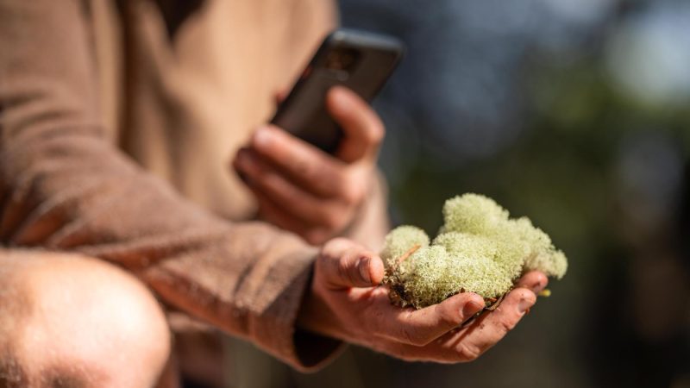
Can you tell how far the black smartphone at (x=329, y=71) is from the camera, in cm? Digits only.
99.8
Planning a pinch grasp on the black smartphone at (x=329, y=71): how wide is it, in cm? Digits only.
6.0
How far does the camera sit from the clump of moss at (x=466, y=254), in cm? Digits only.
70.1
